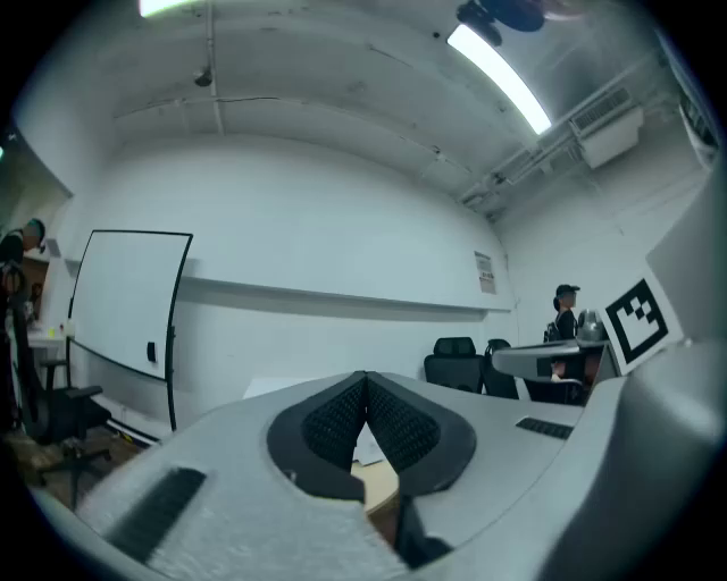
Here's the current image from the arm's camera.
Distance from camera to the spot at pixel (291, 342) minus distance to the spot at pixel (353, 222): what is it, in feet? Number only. -0.8
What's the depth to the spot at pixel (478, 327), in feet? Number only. 5.8
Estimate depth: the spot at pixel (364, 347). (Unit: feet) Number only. 4.2
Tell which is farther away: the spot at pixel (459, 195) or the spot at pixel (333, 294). spot at pixel (459, 195)
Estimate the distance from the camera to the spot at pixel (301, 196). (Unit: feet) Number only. 4.1
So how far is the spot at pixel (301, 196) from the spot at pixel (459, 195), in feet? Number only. 6.9
